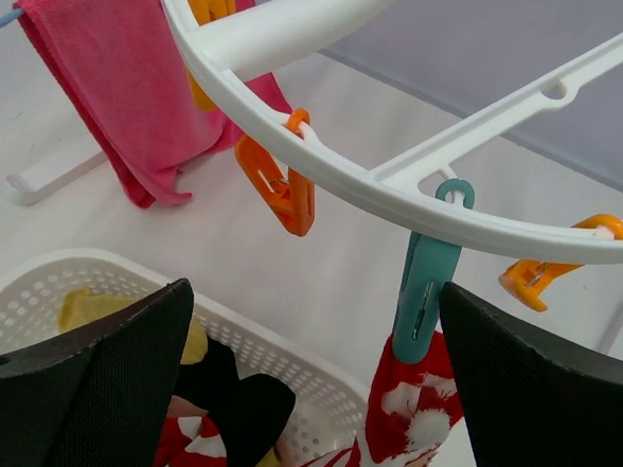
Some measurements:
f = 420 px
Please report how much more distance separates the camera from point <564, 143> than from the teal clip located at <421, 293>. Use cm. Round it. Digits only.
50
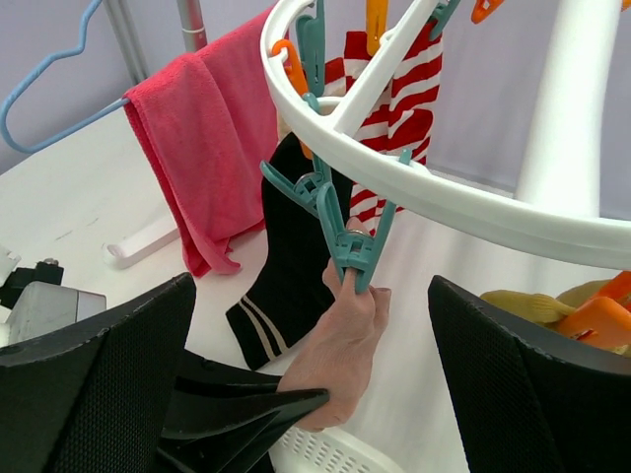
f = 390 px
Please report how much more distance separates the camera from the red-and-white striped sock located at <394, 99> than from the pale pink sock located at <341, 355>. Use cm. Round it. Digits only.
15
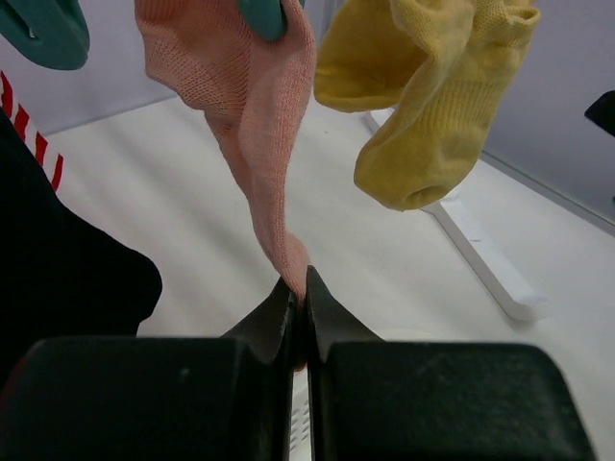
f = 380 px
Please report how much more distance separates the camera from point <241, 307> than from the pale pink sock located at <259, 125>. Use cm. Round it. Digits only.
23
